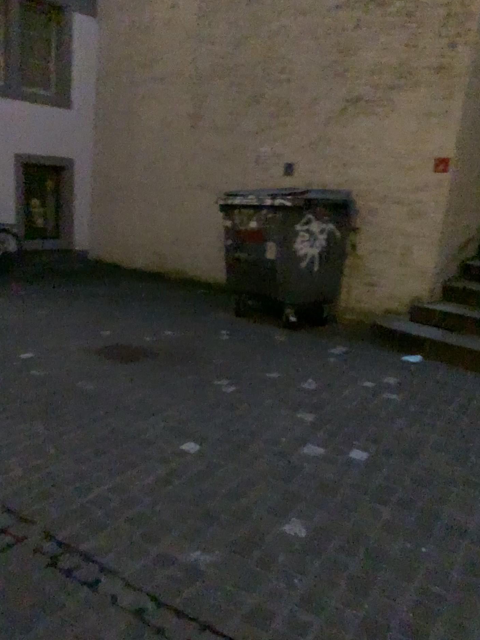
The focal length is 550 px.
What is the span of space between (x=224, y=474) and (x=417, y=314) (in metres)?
2.72

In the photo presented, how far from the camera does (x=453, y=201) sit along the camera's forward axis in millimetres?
4821

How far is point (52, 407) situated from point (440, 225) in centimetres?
346

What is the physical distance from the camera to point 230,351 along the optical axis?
14.7 feet

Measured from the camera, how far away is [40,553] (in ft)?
6.89

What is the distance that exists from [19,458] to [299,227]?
10.1 feet

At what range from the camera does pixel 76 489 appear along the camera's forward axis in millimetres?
2521

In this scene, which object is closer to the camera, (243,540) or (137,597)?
(137,597)

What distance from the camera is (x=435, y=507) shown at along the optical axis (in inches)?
95.5

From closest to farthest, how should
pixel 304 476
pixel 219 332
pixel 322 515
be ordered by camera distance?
pixel 322 515
pixel 304 476
pixel 219 332

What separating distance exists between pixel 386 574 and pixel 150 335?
3.25 meters

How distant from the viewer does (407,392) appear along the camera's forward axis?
12.1ft

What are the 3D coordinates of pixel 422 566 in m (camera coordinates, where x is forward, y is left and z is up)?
(2.06, -0.68, -0.92)

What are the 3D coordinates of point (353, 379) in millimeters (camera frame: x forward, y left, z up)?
(3902, -803, -419)

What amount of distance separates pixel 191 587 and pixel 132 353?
2590 millimetres

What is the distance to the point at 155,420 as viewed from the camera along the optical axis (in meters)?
3.24

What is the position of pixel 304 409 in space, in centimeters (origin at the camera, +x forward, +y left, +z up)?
(341, -40, -56)

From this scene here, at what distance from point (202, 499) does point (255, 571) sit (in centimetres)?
50

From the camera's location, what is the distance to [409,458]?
9.28 ft

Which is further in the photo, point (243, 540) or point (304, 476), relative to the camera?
point (304, 476)

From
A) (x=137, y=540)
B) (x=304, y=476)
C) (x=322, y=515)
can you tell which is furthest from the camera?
(x=304, y=476)

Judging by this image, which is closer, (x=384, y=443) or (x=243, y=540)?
(x=243, y=540)

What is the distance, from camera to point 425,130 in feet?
15.6
